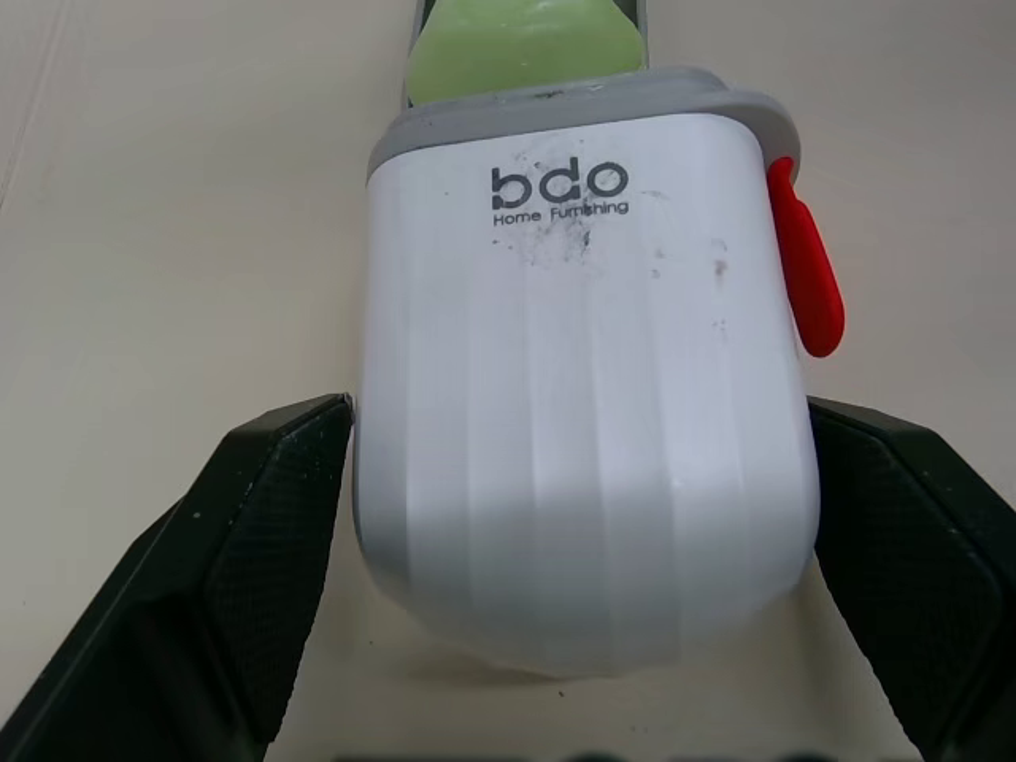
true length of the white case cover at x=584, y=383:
8 centimeters
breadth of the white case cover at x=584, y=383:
6 centimeters
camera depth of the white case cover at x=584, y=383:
8 centimeters
